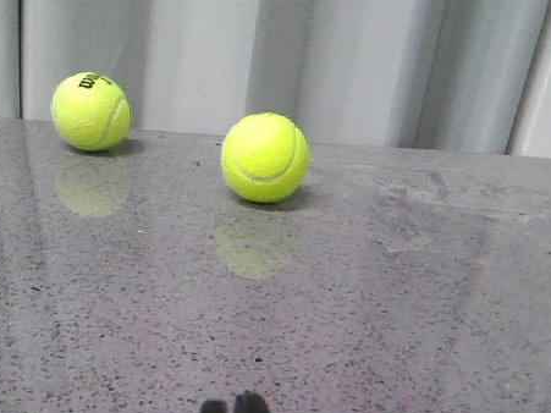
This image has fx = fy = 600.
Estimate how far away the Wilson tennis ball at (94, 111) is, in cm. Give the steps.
Actual size ≈ 6.6 cm
Edge pixels: (51, 111), (130, 111)
Apparent size = 130 - 51 = 79 px
Depth = focal length · actual size / apparent size = 600 · 6.6 / 79 = 50.1 cm
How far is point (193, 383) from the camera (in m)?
0.259
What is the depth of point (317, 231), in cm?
43.0
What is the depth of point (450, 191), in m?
0.547
